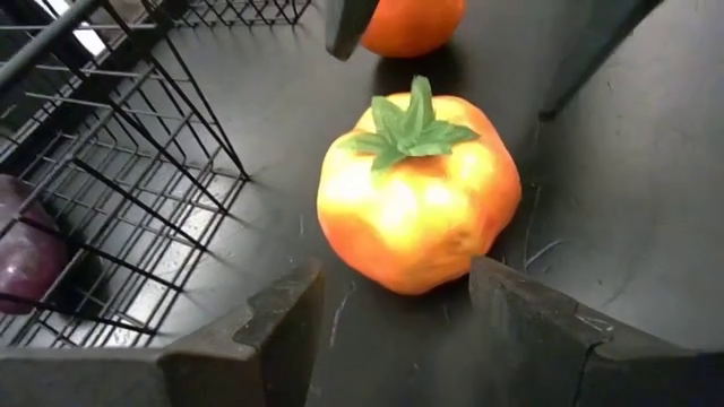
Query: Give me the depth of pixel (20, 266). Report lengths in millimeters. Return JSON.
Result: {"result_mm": 209}
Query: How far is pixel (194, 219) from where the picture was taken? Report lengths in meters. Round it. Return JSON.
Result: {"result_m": 0.23}
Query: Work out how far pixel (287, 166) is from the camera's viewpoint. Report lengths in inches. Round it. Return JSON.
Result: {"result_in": 9}
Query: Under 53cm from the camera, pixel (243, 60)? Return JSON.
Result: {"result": true}
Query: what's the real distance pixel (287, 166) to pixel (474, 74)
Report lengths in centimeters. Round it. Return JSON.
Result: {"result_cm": 13}
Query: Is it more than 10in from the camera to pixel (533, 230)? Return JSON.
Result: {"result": false}
